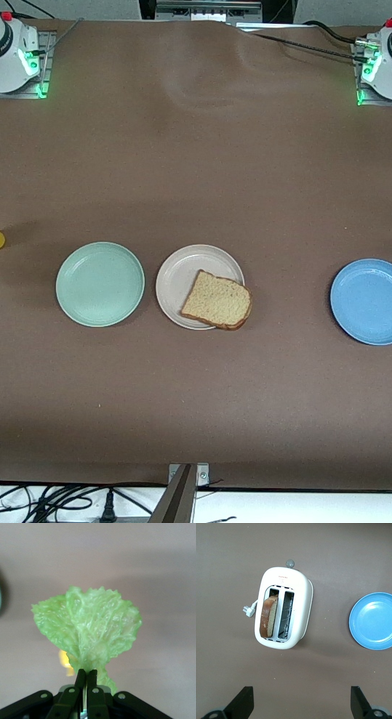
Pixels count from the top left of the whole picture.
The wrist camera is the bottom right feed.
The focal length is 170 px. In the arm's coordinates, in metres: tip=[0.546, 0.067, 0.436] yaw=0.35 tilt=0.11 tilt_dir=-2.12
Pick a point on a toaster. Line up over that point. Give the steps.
Toaster: at (303, 595)
Where the gripper would land: (320, 625)
Offset right in the image ~ -0.039 m
Offset up in the image ~ 0.101 m
Image right, in the arm's axes = (cos(yaw), sin(yaw)) = (cos(0.35), sin(0.35)) = (0.939, 0.343)
Image up, in the arm's axes = (-sin(yaw), cos(yaw)) = (-0.343, 0.939)
Move = offset right * image right + offset up * image up = -0.039 * (0.939, 0.343) + 0.101 * (-0.343, 0.939) = (-0.071, 0.081) m
Goal = tip + move = (0.546, 0.067) + (-0.071, 0.081) = (0.475, 0.148) m
Length of the move = sqrt((-0.071)**2 + 0.081**2) = 0.108 m
Lined up already (within 0.02 m)? 0.108 >= 0.02, so no
